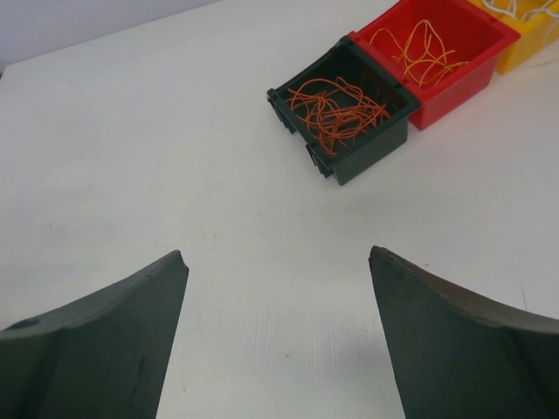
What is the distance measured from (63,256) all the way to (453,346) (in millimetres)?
596

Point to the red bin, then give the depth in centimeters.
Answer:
[445, 92], 36.9 centimeters

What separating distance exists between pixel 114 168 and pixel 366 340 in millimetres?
472

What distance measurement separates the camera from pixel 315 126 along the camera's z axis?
450 millimetres

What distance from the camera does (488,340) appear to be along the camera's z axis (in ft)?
0.214

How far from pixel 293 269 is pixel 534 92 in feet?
1.154

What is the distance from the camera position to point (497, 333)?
0.063 metres

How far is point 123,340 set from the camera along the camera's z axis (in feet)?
0.293

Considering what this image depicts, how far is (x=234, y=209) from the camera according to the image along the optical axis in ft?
1.533

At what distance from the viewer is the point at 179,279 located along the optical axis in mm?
137

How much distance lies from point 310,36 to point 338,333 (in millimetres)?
441

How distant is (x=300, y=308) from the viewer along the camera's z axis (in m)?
0.395

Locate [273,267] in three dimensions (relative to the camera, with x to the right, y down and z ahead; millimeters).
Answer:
(-8, 66, 422)

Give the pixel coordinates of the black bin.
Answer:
(367,153)

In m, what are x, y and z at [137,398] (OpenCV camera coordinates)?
(-0.041, 0.054, 0.098)

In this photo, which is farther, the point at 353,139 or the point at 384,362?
the point at 353,139

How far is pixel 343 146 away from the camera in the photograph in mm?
427

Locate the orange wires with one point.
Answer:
(336, 106)

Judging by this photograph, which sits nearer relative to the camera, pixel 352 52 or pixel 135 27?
pixel 352 52

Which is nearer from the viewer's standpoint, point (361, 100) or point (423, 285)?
point (423, 285)
